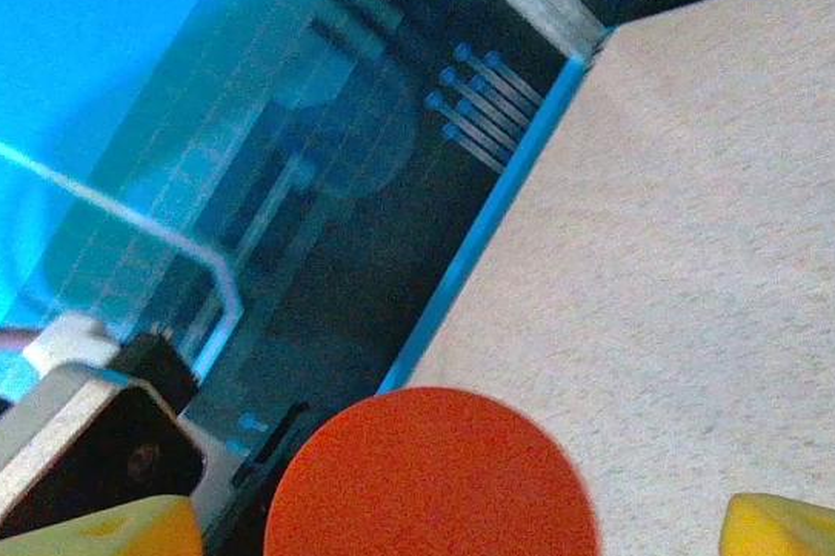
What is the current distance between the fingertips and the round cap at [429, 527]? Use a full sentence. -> The separation between the fingertips and the round cap at [429, 527] measures 0.5 cm.
